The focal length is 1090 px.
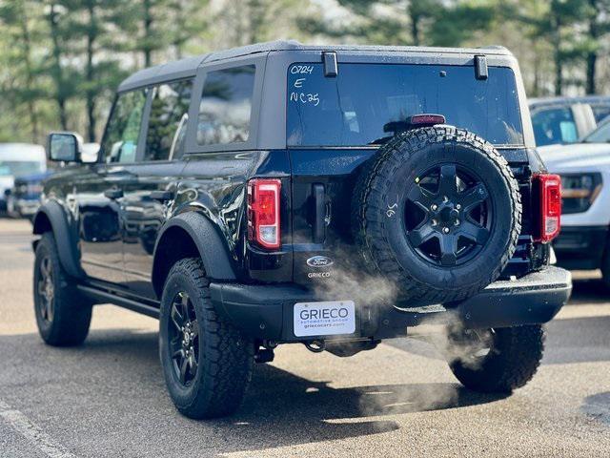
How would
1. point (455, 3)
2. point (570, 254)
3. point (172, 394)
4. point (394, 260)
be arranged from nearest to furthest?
point (394, 260) < point (172, 394) < point (570, 254) < point (455, 3)

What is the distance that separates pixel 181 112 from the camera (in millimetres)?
6469

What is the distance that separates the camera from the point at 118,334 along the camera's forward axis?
878cm

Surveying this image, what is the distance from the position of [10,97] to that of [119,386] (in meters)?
44.1

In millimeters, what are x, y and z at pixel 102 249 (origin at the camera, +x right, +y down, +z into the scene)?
(-1343, 136, 7207)

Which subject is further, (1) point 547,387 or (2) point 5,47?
(2) point 5,47

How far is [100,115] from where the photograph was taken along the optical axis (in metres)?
52.4

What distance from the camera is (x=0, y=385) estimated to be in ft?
21.8

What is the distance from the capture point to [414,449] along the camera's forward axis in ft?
16.7

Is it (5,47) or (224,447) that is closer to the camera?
(224,447)

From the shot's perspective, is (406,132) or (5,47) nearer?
(406,132)

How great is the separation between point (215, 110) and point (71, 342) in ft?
9.30

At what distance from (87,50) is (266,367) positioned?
3930 cm

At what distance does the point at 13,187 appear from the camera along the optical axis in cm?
2838

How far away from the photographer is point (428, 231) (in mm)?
5086

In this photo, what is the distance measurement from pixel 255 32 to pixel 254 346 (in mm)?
42946

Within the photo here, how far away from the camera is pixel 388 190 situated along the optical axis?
5000 mm

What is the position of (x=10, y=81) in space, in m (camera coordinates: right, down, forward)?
(-15.83, -7.93, 58.50)

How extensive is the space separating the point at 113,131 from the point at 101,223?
81 cm

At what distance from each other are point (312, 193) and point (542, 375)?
243 centimetres

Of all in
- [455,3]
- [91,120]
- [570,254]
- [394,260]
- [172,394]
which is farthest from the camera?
[91,120]

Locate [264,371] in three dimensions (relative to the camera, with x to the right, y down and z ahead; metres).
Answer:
(-0.27, 0.93, 7.12)

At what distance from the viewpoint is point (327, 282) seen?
5191 millimetres
